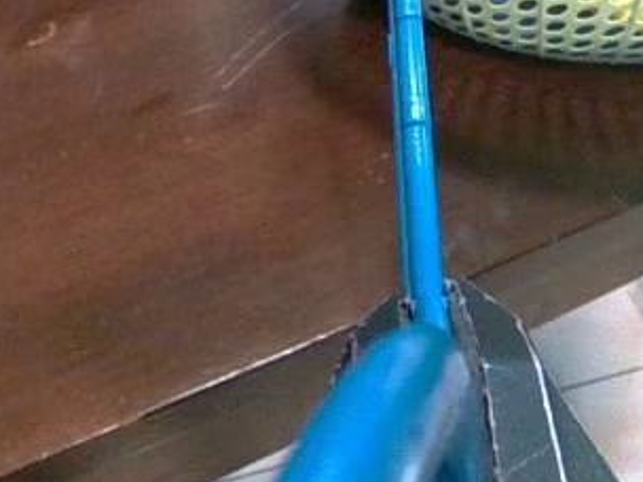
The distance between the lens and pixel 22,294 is 25 cm.
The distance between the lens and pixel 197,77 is 31 cm.
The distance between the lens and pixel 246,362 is 23 cm.
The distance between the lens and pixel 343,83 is 31 cm.
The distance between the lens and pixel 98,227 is 27 cm.
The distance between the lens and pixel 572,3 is 26 cm.
